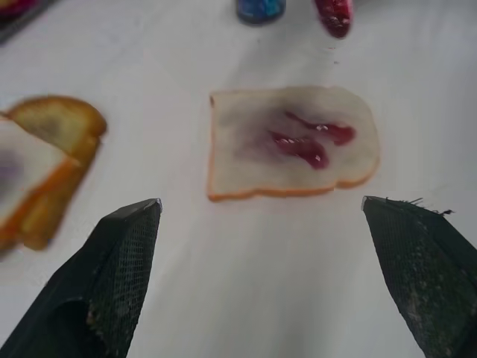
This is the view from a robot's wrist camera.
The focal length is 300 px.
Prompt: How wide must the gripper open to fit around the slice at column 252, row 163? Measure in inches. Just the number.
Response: 5

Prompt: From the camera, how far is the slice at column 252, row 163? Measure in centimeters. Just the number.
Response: 22

